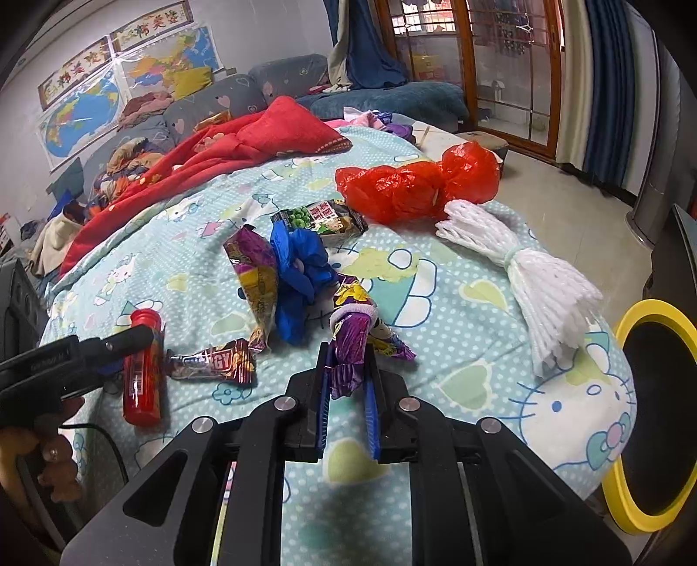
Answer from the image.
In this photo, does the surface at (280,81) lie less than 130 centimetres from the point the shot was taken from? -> no
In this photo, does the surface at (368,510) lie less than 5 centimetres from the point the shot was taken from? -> no
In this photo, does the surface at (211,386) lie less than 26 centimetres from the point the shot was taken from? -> yes
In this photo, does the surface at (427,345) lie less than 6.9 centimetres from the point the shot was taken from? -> no
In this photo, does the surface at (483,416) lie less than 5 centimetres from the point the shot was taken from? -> no
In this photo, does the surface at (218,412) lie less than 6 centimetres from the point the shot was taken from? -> no
